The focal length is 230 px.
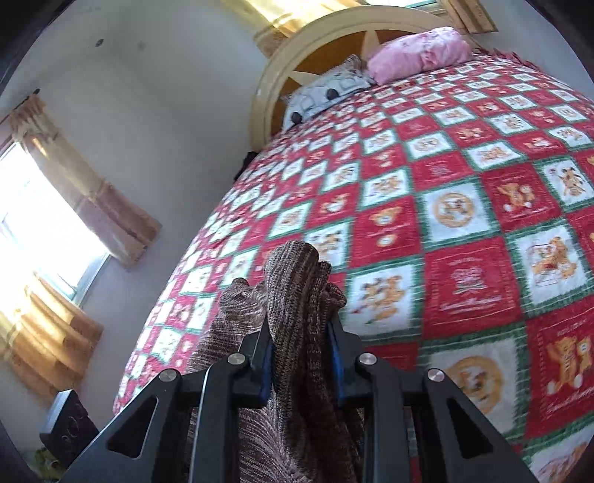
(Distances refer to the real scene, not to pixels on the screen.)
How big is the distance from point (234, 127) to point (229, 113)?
143 millimetres

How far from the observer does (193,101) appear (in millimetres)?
1489

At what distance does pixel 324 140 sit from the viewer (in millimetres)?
657

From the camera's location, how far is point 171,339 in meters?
0.45

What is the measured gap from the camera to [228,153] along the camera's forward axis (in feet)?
6.06

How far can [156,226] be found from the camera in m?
1.39

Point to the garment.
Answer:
(293,268)

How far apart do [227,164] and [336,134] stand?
1.60 metres

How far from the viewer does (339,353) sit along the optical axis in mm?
79

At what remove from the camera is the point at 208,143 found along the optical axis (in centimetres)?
181.1

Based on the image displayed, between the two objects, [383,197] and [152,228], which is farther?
[152,228]

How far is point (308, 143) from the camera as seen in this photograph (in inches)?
28.93

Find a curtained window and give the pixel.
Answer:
[74, 208]

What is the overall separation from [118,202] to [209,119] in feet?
3.40

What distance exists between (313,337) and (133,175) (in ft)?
6.21

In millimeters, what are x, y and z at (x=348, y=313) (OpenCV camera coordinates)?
(50, 59, 226)

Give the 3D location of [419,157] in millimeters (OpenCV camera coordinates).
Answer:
(197, -161, 312)

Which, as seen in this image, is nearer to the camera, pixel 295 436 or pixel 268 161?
pixel 295 436

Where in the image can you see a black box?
(71, 420)

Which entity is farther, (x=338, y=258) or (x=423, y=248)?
(x=338, y=258)
